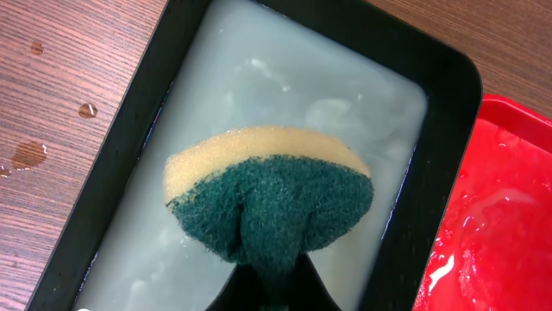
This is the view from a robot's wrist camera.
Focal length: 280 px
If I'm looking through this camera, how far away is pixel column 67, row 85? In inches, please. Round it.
approx. 7 in

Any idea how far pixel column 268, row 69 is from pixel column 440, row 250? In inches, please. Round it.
approx. 7 in

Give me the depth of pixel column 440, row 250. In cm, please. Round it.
approx. 21 cm

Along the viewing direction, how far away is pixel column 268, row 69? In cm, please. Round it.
approx. 19 cm

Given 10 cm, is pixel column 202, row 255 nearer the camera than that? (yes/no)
no

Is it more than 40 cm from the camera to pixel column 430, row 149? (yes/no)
no

